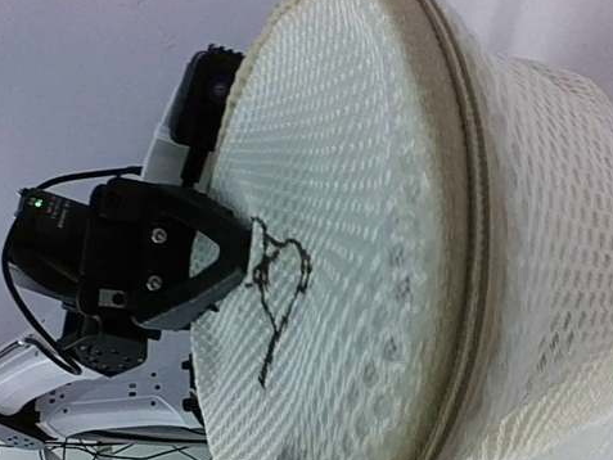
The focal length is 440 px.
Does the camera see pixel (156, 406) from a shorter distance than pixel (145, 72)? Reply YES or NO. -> YES
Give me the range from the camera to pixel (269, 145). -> About 5.4 inches
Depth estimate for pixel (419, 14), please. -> About 2.8 inches
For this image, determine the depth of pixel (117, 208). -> About 7.5 inches
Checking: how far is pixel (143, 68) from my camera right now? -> About 19.3 inches
